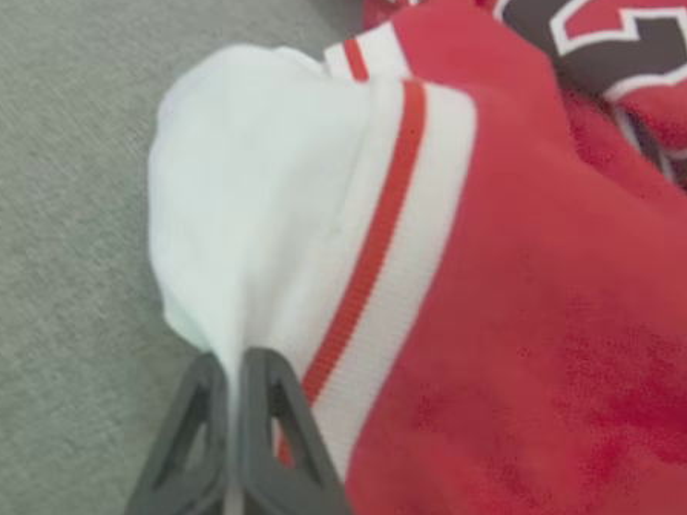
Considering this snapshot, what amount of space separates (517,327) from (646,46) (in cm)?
8.8

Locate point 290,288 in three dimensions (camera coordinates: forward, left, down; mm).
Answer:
(111, 8, 5)

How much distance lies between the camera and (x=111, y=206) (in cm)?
17.4

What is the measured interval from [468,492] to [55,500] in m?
0.07

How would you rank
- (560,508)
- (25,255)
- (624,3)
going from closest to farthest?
(560,508) → (25,255) → (624,3)

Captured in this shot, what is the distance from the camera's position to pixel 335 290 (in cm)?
11.2

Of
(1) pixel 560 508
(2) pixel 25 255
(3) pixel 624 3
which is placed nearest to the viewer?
(1) pixel 560 508

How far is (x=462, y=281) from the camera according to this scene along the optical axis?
117 millimetres

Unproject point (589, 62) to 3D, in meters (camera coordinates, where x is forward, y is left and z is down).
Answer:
(0.174, -0.052, -0.041)

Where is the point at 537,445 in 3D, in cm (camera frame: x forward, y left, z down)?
(11.3, -2.9, 2.8)

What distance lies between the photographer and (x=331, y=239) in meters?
0.12

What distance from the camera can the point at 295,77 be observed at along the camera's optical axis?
13.6 cm

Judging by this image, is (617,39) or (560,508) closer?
(560,508)

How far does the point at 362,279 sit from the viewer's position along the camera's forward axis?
0.11 metres

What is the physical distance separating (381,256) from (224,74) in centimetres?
4.9

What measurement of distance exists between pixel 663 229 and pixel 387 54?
3.07 inches

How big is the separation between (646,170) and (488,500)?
0.08 meters

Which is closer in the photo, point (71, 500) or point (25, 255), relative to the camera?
point (71, 500)

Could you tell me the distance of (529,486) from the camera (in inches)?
4.35

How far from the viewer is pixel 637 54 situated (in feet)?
0.57

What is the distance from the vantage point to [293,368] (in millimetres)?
108

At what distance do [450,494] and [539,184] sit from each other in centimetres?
5.1

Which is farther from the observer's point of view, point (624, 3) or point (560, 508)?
point (624, 3)
